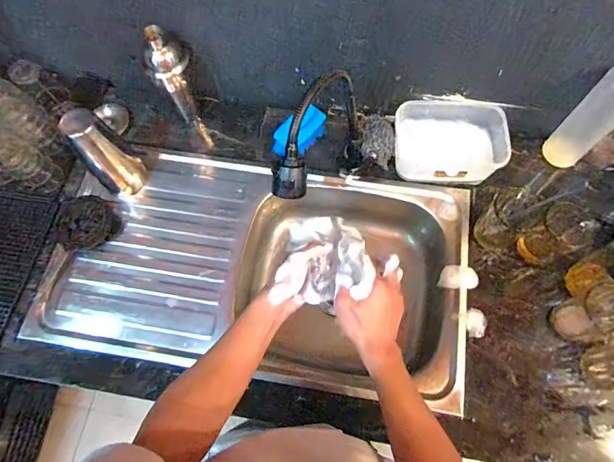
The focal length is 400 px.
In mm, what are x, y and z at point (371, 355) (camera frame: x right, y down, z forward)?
(81, 156, 496)

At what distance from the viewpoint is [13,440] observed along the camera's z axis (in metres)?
1.228

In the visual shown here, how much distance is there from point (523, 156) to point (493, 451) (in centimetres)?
55.3

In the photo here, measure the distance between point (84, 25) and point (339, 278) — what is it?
0.715m

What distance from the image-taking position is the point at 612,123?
0.664 meters

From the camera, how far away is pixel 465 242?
0.719 m

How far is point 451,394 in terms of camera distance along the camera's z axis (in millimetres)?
633

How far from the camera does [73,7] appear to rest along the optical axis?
76.8 centimetres

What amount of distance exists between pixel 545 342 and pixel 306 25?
27.57 inches

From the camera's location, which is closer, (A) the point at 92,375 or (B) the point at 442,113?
(A) the point at 92,375

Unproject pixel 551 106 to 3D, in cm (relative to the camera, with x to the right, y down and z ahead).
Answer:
(44.6, -22.7, 71.9)

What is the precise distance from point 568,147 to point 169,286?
2.591ft

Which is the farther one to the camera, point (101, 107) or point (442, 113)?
point (101, 107)

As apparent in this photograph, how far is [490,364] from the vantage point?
0.648 metres

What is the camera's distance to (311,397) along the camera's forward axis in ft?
2.147

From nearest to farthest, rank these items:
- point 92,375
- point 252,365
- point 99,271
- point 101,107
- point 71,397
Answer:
point 252,365 → point 92,375 → point 99,271 → point 101,107 → point 71,397

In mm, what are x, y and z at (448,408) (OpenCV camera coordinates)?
(224, 281, 624)

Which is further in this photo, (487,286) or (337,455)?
(487,286)

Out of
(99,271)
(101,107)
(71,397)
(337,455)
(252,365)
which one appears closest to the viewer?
(337,455)

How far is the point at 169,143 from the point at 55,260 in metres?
0.318

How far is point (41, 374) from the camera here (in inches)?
26.34

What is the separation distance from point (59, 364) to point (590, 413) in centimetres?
87.6

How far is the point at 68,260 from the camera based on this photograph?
0.731 meters
